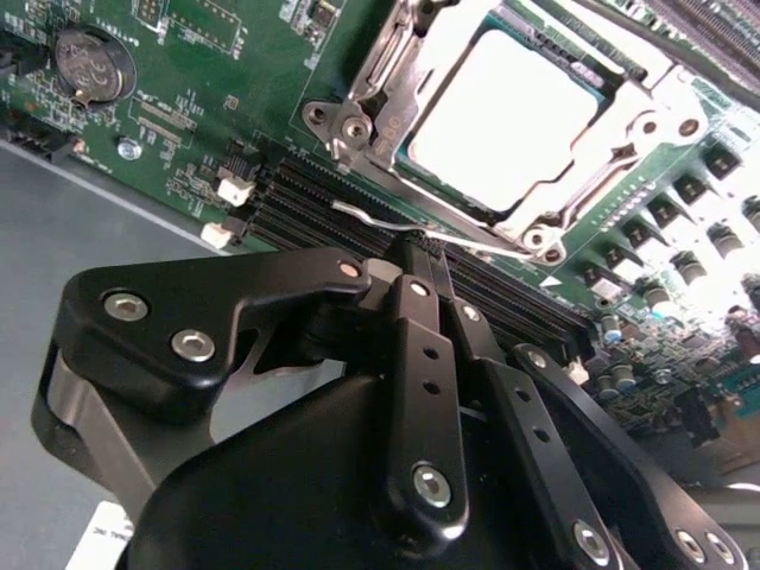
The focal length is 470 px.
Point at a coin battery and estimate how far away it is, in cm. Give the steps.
Location: (89, 67)
Endpoints: (58, 75), (127, 52)
Size in the image = √((127 - 58)² + (75 - 52)²) = 73 px
Physical size ≈ 2.3 cm
Distance from the camera = focal length × physical size / size in the image = 470 × 2.3 / 73 = 14.8 cm
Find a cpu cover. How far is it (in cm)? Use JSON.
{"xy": [384, 84], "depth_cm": 13.2}
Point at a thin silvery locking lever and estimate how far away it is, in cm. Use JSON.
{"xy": [363, 216], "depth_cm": 16.4}
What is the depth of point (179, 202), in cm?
17.6
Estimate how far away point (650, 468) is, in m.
0.093
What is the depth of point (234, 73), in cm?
14.2
